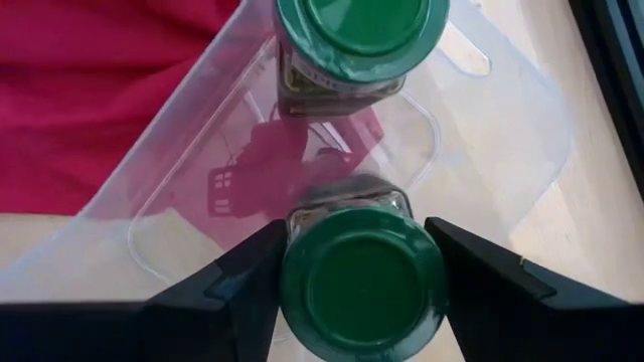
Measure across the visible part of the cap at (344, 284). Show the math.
Actual size: about 4.2 cm
Edge pixels: (281, 284), (446, 284)
Size in the image = 446 - 281 = 165 px
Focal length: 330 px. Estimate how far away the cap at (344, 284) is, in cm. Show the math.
Distance = focal length * actual size / size in the image = 330 * 4.2 / 165 = 8.4 cm
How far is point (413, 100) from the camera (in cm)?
19.9
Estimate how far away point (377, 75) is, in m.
0.084
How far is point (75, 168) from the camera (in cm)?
16.9
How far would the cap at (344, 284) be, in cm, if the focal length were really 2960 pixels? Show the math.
Distance = focal length * actual size / size in the image = 2960 * 4.2 / 165 = 75.3 cm
